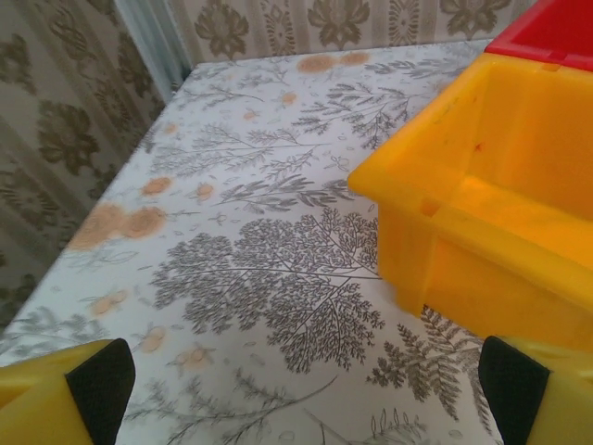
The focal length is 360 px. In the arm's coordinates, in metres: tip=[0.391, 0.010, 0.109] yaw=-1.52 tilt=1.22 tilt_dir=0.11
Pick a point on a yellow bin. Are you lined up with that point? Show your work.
Yellow bin: pixel (480, 185)
Where the gripper would land if lowered straight down: (337, 439)
Gap right in the image ~ 0.104 m
Gap up in the image ~ 0.139 m
Image right, in the arm's axes = (cos(yaw), sin(yaw)) = (cos(-1.52), sin(-1.52)) = (0.051, -0.999)
Image up, in the arm's axes = (-sin(yaw), cos(yaw)) = (0.999, 0.051)
Move = gap right * image right + gap up * image up = 0.104 * (0.051, -0.999) + 0.139 * (0.999, 0.051) = (0.144, -0.097) m
Goal = tip + move = (0.391, 0.010) + (0.144, -0.097) = (0.535, -0.087) m
Distance to move = sqrt(0.144**2 + (-0.097)**2) = 0.174 m
Lined up (within 0.02 m)? 0.174 >= 0.02, so no
